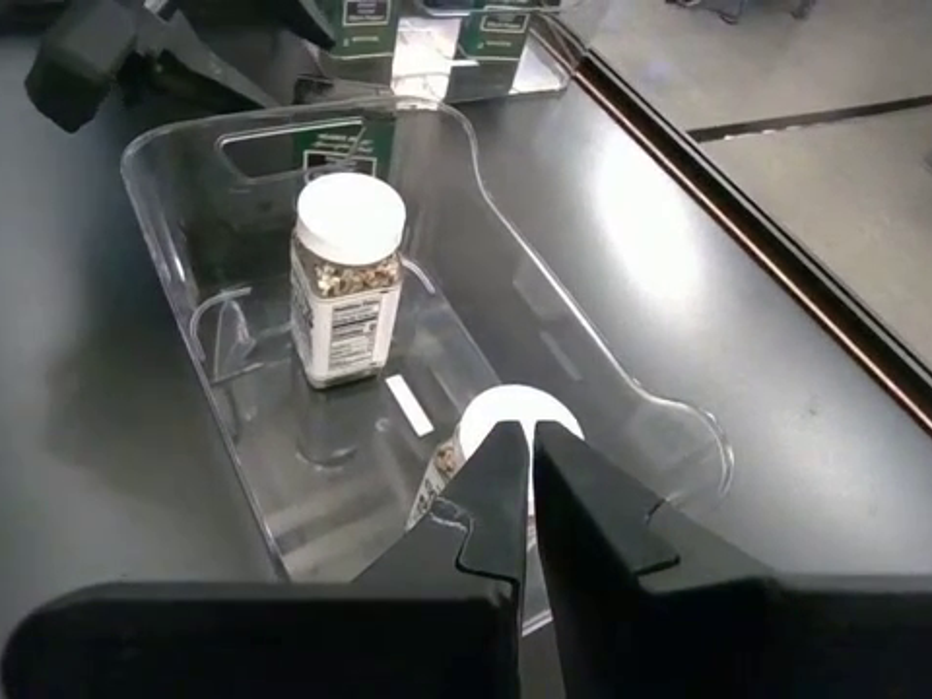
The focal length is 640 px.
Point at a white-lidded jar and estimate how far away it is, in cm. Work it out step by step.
Location: (352, 210)
Endpoints: (292, 280), (400, 280)
Size in pixels = 400 - 292 = 108 px
Physical size ≈ 5.0 cm
Distance = focal length * physical size / size in pixels = 640 * 5.0 / 108 = 29.6 cm
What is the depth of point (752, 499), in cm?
36.2
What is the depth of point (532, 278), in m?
0.320
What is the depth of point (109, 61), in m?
0.272
